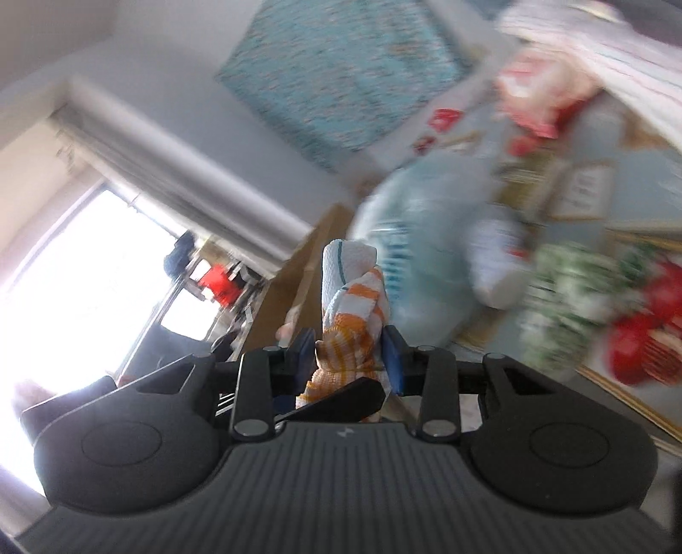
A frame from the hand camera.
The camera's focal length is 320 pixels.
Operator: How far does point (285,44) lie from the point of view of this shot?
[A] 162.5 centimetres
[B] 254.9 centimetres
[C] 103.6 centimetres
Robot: [A] 162.5 centimetres
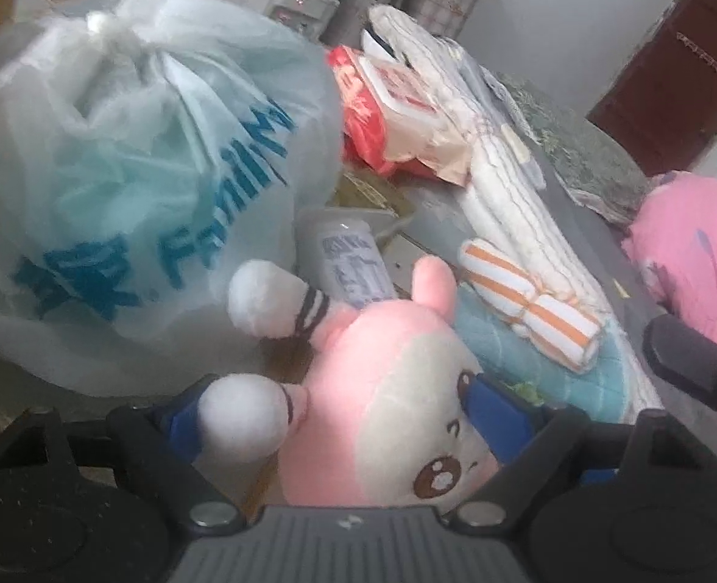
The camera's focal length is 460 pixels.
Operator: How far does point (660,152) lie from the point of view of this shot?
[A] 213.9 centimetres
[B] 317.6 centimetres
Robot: [A] 213.9 centimetres
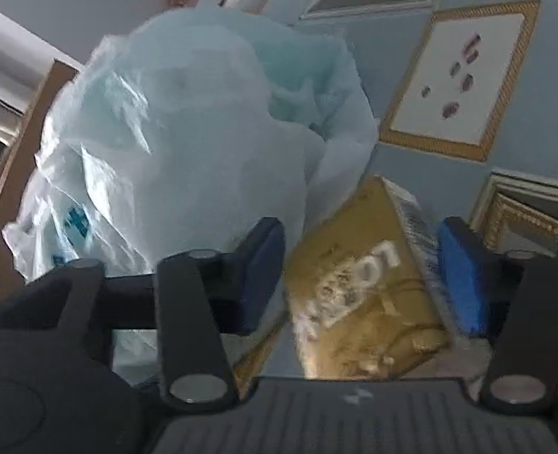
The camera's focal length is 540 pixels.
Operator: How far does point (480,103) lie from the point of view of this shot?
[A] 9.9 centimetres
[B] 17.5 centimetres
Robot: [B] 17.5 centimetres
